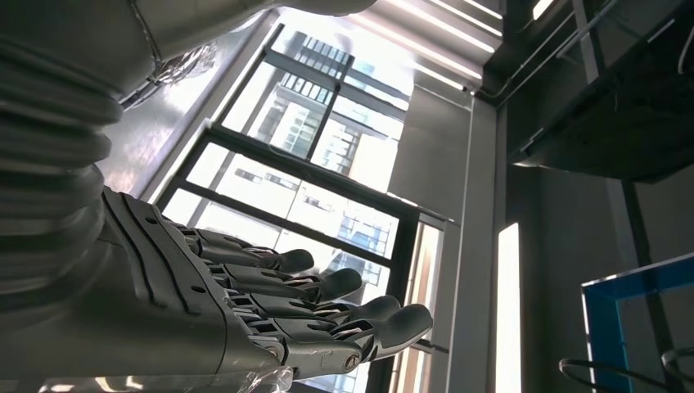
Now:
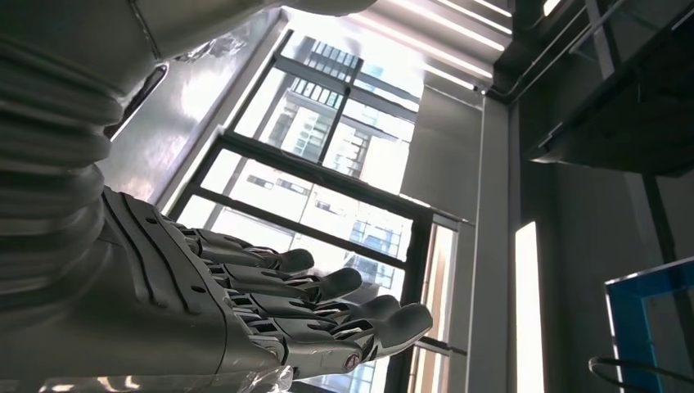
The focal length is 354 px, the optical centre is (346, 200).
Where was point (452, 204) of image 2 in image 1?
[439, 203]
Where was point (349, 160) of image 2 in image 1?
[339, 156]
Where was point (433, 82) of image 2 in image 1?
[423, 81]
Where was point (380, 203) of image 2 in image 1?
[367, 201]
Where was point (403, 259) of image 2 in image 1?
[389, 257]
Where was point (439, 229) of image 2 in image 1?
[426, 228]
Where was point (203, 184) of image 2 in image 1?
[189, 178]
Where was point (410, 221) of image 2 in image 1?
[397, 220]
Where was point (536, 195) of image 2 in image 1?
[521, 196]
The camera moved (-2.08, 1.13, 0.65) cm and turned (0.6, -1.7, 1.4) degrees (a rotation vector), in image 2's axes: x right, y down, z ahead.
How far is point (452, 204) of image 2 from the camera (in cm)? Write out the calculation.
Match in image 1: (439, 203)
Lens distortion: small
Corrected for the turn = (439, 203) rotated by (-0.6, 1.7, -1.4) degrees = (450, 204)
Disparity in x = 450 - 452 = -2 px, too small to triangulate
Depth: about 418.7 cm
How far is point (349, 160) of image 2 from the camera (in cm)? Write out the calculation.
Match in image 1: (339, 156)
Lens distortion: small
Corrected for the turn = (339, 156) rotated by (-0.6, 1.7, -1.4) degrees = (348, 160)
Disparity in x = 348 - 349 = -1 px, too small to triangulate
Depth: about 425.9 cm
